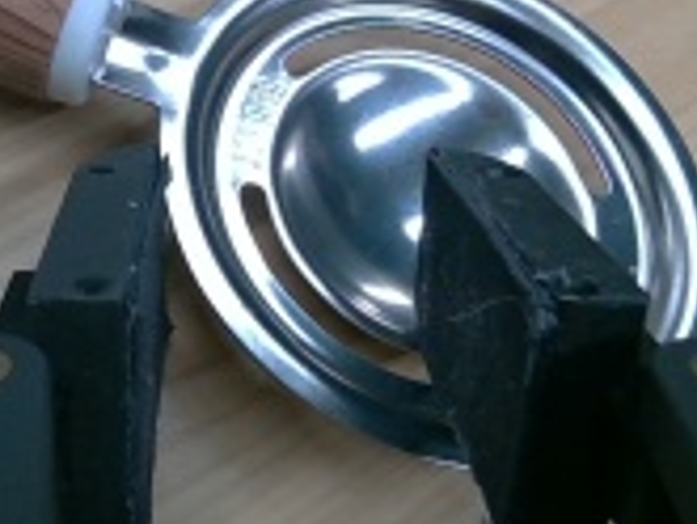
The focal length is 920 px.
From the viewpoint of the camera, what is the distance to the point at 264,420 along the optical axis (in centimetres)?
10.8

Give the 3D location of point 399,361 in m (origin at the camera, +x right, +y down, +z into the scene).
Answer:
(0.005, 0.011, 0.108)

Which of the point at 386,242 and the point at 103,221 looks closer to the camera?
the point at 103,221

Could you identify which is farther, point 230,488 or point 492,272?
point 230,488

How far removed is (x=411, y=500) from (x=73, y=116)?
0.064m

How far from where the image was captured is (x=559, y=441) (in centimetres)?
7.7

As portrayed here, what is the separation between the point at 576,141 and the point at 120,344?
0.076m

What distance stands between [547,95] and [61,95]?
0.208 ft

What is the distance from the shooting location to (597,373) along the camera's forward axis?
7.5cm

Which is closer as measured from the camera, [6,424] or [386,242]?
[6,424]

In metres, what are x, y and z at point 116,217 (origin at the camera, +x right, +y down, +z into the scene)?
(-0.020, -0.004, 0.078)

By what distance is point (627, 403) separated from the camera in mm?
76

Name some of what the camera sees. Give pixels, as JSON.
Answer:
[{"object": "egg separator", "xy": [407, 158]}]

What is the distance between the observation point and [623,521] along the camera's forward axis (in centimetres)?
7.7

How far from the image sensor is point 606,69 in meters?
0.124

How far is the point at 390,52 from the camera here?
0.120 meters

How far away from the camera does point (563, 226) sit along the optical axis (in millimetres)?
83

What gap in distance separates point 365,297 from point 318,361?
0.035ft
